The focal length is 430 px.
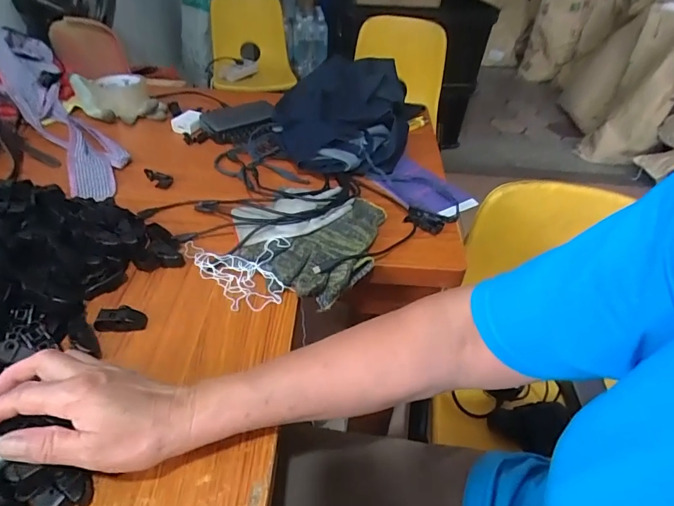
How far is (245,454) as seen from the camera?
343 millimetres

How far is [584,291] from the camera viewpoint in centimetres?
25.9

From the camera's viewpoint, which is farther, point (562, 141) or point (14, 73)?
point (562, 141)

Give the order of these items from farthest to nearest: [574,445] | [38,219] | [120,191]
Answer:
[120,191] → [38,219] → [574,445]

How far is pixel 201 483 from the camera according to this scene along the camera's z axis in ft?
1.068

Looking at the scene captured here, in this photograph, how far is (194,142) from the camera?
2.316 ft

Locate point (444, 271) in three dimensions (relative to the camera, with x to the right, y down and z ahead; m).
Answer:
(0.131, 0.022, 0.525)

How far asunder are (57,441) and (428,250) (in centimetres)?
41.6

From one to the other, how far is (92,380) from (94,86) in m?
0.643

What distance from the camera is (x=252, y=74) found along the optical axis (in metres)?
1.863

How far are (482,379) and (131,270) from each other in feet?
1.242

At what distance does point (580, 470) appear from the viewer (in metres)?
0.250

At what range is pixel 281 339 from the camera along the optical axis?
44.5 centimetres

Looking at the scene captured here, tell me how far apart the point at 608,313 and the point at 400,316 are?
0.152 m

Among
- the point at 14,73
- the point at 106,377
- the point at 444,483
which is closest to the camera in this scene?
the point at 106,377

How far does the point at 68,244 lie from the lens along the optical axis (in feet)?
1.536

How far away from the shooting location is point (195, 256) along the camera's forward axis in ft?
1.625

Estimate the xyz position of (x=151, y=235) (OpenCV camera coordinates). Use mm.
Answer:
(-217, -21, 506)

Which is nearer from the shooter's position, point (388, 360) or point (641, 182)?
point (388, 360)

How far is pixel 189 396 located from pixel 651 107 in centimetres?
253.9

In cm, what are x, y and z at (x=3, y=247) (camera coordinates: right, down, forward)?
(-32.8, -0.6, 42.6)

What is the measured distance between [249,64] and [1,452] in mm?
1911

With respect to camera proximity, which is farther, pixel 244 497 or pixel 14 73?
pixel 14 73
